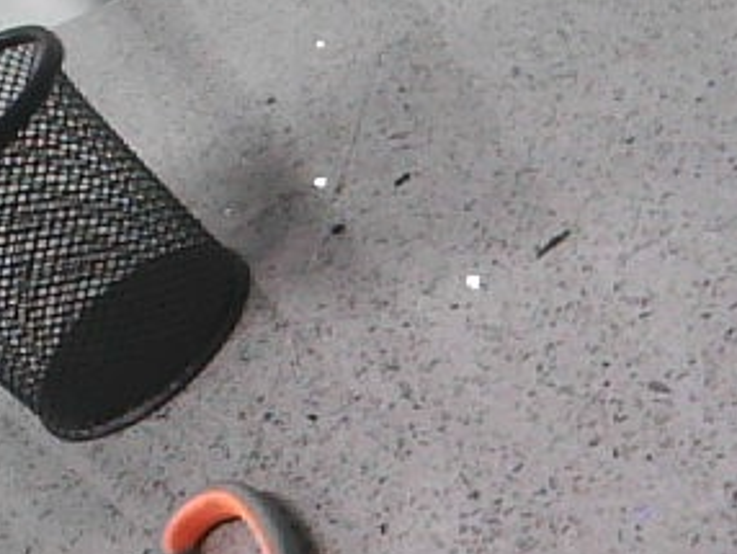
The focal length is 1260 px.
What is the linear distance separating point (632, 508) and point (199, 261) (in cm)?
18.4

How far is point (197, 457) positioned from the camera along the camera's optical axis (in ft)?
1.207

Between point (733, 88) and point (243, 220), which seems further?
point (243, 220)

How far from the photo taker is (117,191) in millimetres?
387

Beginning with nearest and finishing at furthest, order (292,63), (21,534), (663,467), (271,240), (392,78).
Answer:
(663,467), (21,534), (271,240), (392,78), (292,63)

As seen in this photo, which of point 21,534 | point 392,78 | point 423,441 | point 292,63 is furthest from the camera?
point 292,63

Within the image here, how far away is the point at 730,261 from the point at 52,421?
0.217 meters

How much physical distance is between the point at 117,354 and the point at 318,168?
0.325ft

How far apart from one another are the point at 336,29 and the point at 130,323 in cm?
18.0

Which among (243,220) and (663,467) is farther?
(243,220)

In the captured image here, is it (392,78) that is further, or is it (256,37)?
(256,37)

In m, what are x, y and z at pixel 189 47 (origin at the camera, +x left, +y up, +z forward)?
(0.080, 0.104, 0.588)

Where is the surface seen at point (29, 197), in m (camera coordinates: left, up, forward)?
(0.094, 0.022, 0.369)

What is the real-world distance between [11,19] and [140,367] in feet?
1.242

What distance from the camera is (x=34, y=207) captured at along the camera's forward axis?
371mm

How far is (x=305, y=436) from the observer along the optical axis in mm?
345

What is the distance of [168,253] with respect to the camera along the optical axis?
1.301ft

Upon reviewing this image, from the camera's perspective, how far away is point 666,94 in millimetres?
364

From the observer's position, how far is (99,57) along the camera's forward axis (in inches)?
25.12

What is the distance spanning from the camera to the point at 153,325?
397 millimetres

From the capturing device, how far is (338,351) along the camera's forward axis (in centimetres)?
36.4

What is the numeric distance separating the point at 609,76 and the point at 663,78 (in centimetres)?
2.2

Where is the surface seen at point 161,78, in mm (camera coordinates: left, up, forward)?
(91, 88, 582)
